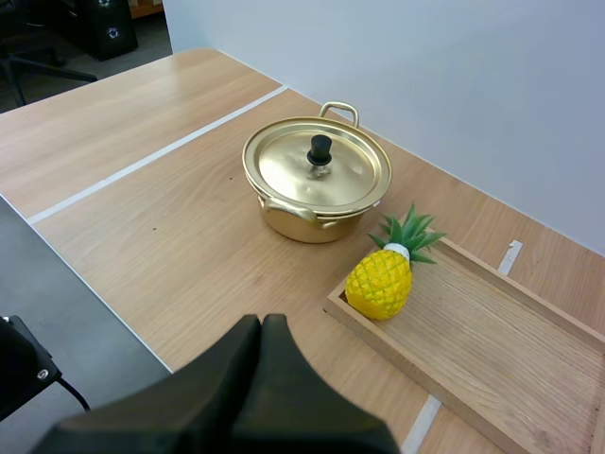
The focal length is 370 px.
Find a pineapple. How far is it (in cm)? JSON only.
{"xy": [379, 284], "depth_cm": 32.8}
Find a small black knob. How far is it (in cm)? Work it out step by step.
Location: (318, 155)
Endpoints: (319, 134), (319, 165)
Span in pixels = 165 - 134 = 31 px
Real span: about 3.3 cm
Distance = focal length * real span / span in pixels = 370 * 3.3 / 31 = 39.4 cm
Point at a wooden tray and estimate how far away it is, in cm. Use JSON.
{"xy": [501, 355], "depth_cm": 35.7}
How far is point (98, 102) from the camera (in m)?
0.568
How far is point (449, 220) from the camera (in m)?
0.485
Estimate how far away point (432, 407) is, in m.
0.326
